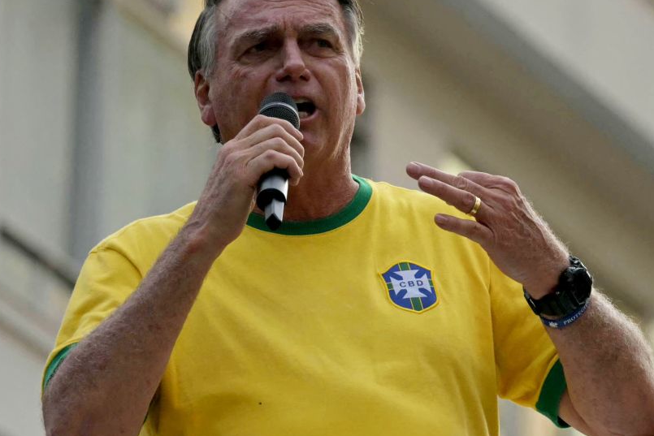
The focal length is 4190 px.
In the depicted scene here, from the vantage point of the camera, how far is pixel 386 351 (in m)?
8.79

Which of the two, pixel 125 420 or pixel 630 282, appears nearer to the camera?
pixel 125 420

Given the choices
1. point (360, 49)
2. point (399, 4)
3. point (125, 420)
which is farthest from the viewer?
point (399, 4)

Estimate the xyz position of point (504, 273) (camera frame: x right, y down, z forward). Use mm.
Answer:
(375, 117, 8828)

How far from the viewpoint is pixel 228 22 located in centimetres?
983

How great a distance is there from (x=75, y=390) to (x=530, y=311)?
1.20m

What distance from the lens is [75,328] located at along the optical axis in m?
8.82

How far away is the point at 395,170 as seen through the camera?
82.0 feet

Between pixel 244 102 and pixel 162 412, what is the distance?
1.03m

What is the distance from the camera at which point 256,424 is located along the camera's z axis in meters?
8.57

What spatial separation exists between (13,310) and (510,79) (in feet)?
21.7

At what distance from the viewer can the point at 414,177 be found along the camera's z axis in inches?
347

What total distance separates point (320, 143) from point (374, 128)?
15570mm

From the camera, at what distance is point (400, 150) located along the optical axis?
25123 millimetres

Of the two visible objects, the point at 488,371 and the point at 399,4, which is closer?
the point at 488,371

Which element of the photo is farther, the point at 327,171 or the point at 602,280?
the point at 602,280

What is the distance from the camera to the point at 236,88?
958 centimetres

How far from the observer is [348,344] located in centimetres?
879

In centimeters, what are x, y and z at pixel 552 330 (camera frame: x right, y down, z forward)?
(47, 23, 874)

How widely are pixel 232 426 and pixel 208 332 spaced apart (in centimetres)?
29

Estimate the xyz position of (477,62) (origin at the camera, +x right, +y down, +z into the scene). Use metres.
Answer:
(0.93, -0.96, 25.79)

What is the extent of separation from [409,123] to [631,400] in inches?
658

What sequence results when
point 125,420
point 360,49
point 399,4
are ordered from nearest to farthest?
point 125,420
point 360,49
point 399,4
